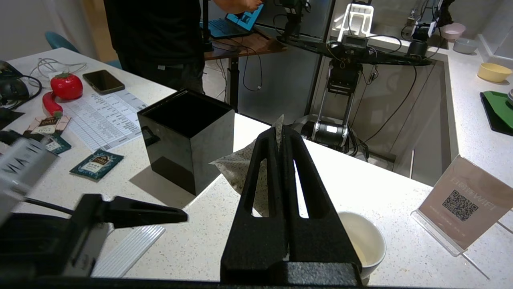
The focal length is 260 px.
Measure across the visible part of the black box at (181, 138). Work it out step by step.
Real size ≈ 20.1 cm
Opposite edges: (160, 175), (207, 95)
Size in the image = √((207 - 160)² + (175 - 95)²) = 93 px
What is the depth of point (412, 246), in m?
0.47
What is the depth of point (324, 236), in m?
0.07
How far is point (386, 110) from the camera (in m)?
1.46
